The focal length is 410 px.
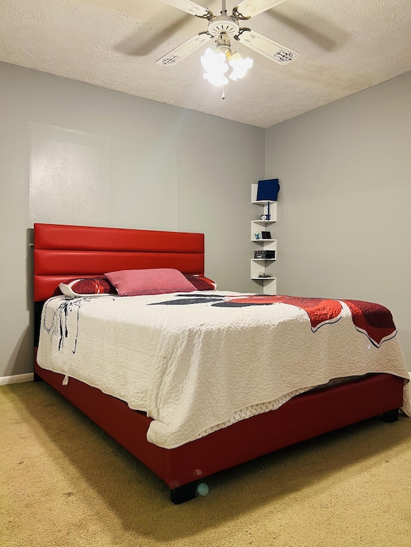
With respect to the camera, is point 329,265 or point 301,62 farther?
point 329,265

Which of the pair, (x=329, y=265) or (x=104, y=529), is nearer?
(x=104, y=529)

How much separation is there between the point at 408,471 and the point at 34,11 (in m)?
3.27

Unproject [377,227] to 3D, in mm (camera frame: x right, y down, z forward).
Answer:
(1524, -411, 3673)

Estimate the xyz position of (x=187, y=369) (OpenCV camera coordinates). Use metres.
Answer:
(-0.07, 0.37, 1.57)

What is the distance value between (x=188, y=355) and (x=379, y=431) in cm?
137

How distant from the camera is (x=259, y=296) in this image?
290 centimetres

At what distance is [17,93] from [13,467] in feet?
9.10

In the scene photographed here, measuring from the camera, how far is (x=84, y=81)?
359 cm

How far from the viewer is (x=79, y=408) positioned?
7.99 ft

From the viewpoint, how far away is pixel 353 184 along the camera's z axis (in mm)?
3881

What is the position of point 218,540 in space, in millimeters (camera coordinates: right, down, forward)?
(42, 890, 1376)

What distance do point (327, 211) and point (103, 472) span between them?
10.5 ft

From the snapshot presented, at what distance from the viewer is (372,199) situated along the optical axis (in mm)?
3707

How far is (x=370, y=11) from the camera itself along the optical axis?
2.56 meters

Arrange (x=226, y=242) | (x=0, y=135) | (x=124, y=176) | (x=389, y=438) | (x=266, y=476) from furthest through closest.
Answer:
1. (x=226, y=242)
2. (x=124, y=176)
3. (x=0, y=135)
4. (x=389, y=438)
5. (x=266, y=476)

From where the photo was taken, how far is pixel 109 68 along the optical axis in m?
3.33

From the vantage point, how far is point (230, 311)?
6.24 feet

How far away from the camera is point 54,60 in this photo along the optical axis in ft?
10.5

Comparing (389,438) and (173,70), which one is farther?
(173,70)

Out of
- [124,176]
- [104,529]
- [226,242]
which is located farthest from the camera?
[226,242]

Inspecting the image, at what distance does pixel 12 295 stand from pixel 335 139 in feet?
10.7

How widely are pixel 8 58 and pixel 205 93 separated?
165 cm
